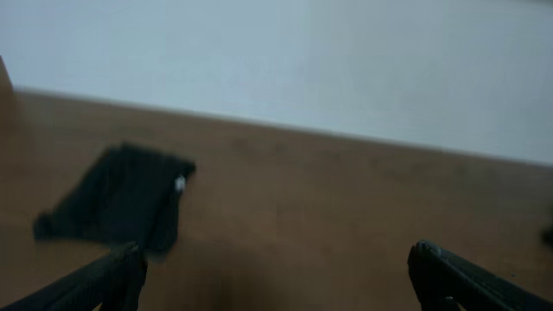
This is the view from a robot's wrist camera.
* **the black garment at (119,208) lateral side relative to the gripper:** Left
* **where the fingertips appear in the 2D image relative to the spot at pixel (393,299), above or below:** Above
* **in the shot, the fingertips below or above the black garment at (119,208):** Below
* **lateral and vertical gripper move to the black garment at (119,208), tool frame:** 0.221 meters left, 0.163 meters down
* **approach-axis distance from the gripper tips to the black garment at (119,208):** 0.243 meters
